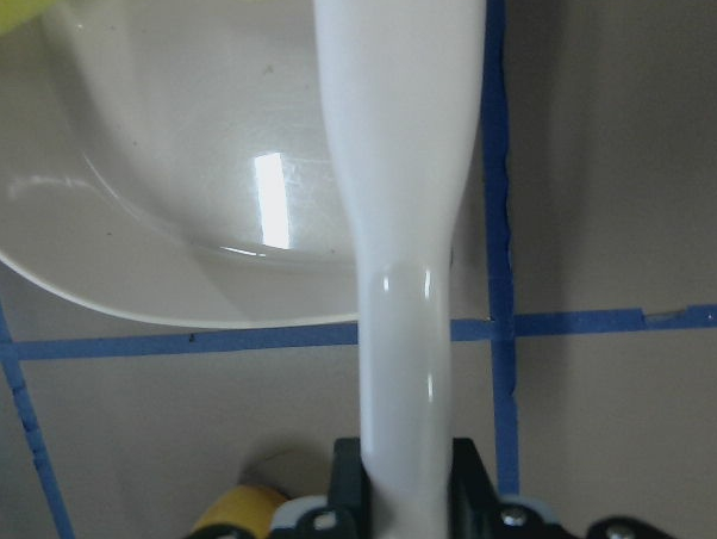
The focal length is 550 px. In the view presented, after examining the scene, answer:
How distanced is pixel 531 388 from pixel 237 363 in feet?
0.428

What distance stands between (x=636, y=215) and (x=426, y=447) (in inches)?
5.01

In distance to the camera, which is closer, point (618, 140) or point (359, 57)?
point (359, 57)

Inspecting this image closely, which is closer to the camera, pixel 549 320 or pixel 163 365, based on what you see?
pixel 549 320

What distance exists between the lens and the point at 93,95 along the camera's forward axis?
22.0 cm

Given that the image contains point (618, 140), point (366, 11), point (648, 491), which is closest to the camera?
point (366, 11)

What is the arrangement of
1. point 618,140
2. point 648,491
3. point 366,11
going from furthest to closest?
point 648,491, point 618,140, point 366,11

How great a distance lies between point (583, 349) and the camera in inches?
8.80

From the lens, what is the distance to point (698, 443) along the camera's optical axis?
0.228 meters

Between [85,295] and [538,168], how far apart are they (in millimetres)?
174

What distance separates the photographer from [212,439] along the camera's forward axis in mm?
268

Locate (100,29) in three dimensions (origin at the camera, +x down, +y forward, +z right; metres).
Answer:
(-0.092, 0.212, -0.099)

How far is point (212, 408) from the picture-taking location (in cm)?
26.2

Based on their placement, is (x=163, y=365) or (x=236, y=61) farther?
(x=163, y=365)

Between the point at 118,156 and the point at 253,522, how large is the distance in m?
0.161

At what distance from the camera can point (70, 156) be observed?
22.1 cm

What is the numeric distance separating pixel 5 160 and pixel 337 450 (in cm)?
16.1

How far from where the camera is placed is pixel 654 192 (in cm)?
20.0

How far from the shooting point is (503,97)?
198 millimetres

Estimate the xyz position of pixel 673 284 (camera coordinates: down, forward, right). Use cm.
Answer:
(0.6, 20.9, 12.1)

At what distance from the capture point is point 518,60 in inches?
7.63

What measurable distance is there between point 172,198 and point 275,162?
0.156 ft

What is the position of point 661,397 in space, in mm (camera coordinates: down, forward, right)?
(53, 224, 125)
